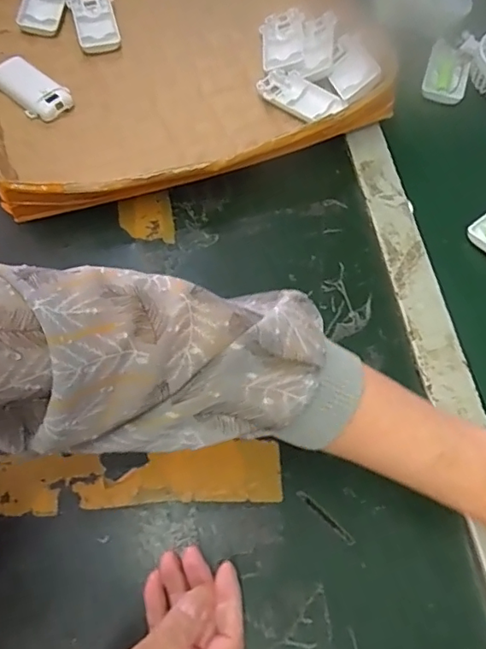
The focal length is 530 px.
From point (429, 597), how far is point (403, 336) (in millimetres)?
195

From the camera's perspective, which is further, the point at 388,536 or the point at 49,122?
the point at 49,122

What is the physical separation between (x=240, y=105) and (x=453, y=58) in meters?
0.251

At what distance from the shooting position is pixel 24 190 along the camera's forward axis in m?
0.438

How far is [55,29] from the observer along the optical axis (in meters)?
0.572

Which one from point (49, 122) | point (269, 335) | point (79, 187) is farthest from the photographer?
point (49, 122)

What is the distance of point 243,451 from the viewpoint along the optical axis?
41.8cm

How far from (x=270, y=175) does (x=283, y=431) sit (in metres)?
0.296

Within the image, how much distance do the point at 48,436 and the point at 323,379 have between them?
0.150 m

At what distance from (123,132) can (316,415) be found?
0.374 m

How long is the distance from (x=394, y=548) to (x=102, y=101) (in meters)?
0.499

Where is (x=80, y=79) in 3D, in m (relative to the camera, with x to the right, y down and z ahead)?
(-0.175, -0.264, 0.549)

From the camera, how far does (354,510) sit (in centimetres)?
40.7

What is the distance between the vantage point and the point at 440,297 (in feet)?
1.538

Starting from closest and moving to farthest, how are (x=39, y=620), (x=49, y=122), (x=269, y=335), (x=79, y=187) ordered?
(x=269, y=335) < (x=39, y=620) < (x=79, y=187) < (x=49, y=122)

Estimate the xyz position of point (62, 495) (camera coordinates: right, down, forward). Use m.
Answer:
(-0.133, 0.125, 0.395)

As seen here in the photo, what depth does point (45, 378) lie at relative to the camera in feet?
0.810

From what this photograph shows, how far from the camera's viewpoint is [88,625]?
363 mm

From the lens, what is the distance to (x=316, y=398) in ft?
0.994

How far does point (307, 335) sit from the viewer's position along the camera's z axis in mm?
305

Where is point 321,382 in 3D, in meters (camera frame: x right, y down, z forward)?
(0.044, 0.032, 0.305)

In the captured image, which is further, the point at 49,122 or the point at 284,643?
the point at 49,122
